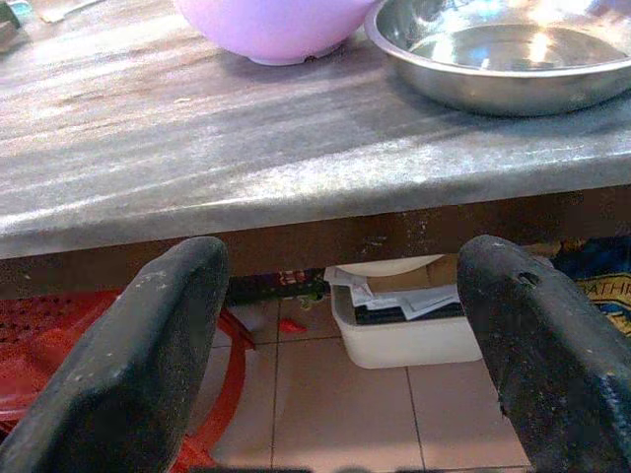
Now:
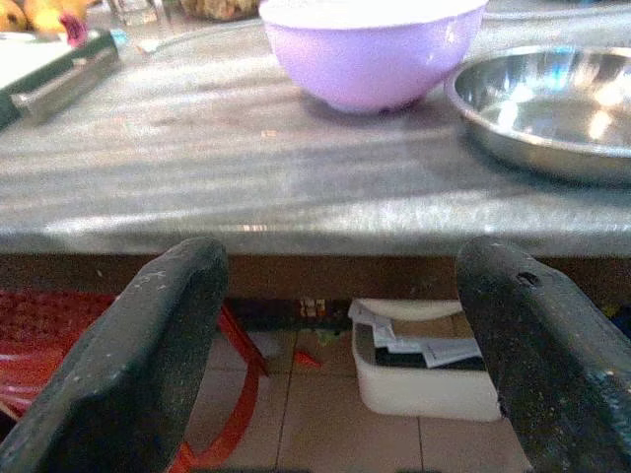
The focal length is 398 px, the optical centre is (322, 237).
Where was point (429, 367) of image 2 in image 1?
[408, 319]
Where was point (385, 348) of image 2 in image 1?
[364, 306]
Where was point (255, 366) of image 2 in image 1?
[240, 340]
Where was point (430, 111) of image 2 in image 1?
[358, 54]
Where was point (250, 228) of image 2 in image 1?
[158, 211]
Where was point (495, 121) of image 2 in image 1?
[429, 57]
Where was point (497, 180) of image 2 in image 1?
[428, 123]
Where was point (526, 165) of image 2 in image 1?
[459, 102]
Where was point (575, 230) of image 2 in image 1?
[512, 169]
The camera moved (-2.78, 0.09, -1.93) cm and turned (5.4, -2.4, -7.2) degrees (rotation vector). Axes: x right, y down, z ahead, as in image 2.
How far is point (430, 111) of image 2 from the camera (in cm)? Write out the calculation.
Match in image 1: (358, 54)
Lens distortion: small
Corrected for the turn = (358, 54) rotated by (-5.4, 2.4, 7.2) degrees = (393, 103)
Disparity in x = 393 - 430 = -37 px
Pixels from centre = 393 - 322 = 71 px
Depth = (focal length × move right - pixels from centre × move ahead) / disparity = (398 × (-2.78) - 71 × (-1.93)) / (-37) = (-1106.44 - (-137.03)) / (-37) = -969.41 / (-37) = 26.2 cm
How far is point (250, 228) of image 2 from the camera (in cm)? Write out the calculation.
Match in image 1: (158, 211)
Lens distortion: small
Corrected for the turn = (158, 211) rotated by (-5.4, 2.4, 7.2) degrees = (180, 230)
Disparity in x = 180 - 250 = -70 px
Pixels from centre = 180 - 322 = -142 px
Depth = (focal length × move right - pixels from centre × move ahead) / disparity = (398 × (-2.78) - (-142) × (-1.93)) / (-70) = (-1106.44 - 274.06) / (-70) = -1380.5 / (-70) = 19.7 cm
